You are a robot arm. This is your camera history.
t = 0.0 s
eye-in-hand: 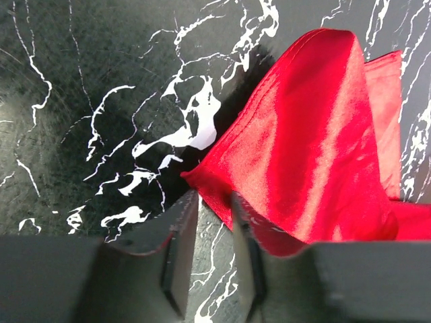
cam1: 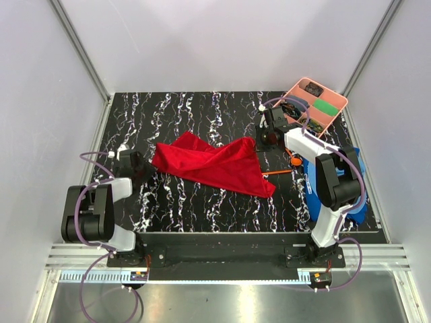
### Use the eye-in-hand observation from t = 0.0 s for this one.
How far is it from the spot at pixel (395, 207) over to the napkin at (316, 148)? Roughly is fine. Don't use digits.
One hundred eighty-nine millimetres.

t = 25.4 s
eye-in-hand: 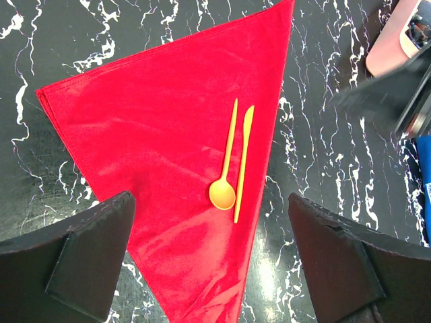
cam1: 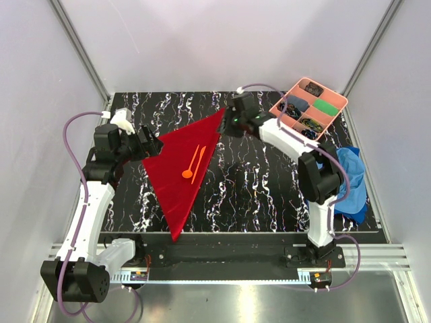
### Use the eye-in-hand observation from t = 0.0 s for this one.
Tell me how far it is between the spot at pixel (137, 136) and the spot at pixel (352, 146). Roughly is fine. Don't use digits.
One hundred sixty-four millimetres.

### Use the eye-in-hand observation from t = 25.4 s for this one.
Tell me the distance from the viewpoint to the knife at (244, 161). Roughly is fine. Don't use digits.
Four hundred six millimetres.

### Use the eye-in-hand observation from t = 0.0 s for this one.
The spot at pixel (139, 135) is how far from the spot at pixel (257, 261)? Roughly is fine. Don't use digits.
Ninety-five millimetres.

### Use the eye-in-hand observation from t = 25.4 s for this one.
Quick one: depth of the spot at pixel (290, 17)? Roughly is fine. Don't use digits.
Four hundred sixty-nine millimetres.

